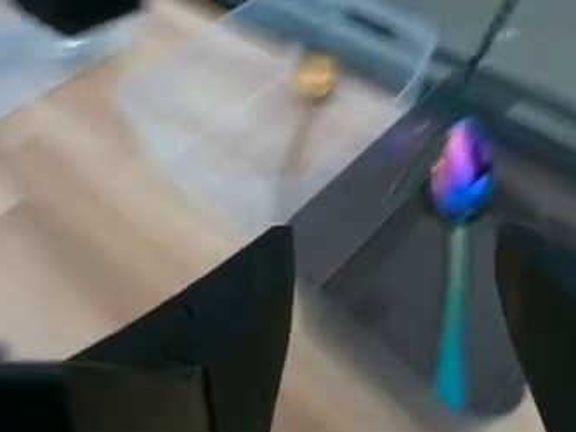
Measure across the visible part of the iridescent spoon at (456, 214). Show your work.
Real size ≈ 17.7 cm
Edges: (435, 386), (469, 120)
Apparent size = sqrt((469 - 435)^2 + (386 - 120)^2) = 268 px
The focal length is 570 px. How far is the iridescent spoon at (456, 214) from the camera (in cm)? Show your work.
Distance = focal length * real size / apparent size = 570 * 17.7 / 268 = 37.6 cm
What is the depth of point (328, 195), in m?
0.406
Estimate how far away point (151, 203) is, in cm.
40.1
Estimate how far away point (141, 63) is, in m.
0.503
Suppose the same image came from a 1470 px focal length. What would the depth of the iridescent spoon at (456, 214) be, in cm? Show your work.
Distance = focal length * real size / apparent size = 1470 * 17.7 / 268 = 97.1 cm
